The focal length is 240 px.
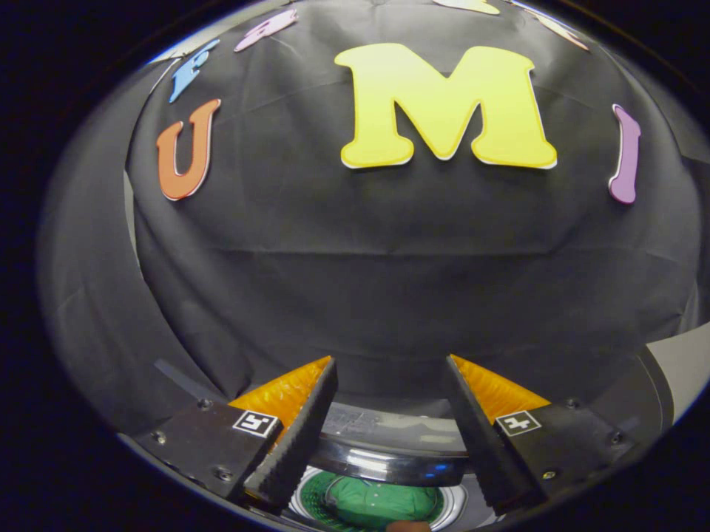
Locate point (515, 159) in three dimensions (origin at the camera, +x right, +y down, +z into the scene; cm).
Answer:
(20.1, -16.4, 22.6)

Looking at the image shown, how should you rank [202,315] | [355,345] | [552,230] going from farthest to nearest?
[202,315], [355,345], [552,230]

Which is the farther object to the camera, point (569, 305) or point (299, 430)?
point (569, 305)

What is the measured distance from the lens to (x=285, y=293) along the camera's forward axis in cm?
44.5

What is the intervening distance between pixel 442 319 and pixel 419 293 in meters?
0.070

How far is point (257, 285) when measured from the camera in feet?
1.516

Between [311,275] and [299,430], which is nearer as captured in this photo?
[299,430]

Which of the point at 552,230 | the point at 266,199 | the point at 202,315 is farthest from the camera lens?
the point at 202,315

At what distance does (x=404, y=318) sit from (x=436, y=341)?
83 mm

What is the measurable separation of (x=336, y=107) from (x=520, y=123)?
0.839ft

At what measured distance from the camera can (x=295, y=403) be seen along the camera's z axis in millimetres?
93

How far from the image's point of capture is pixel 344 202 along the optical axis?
329 mm

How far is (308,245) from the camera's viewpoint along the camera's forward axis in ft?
1.244

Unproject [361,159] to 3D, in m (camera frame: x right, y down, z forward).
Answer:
(0.003, -0.163, 0.289)

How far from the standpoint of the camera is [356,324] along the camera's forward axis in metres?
0.424

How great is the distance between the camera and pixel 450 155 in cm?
25.2

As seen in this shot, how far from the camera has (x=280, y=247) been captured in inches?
15.71

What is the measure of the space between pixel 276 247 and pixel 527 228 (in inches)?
15.81

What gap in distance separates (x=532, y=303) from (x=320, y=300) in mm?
372

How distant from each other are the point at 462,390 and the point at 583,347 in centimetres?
50.0

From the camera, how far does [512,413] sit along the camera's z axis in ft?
0.215

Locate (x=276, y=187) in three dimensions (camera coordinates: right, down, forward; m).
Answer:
(-0.130, -0.144, 0.352)

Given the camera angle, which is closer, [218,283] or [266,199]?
[266,199]
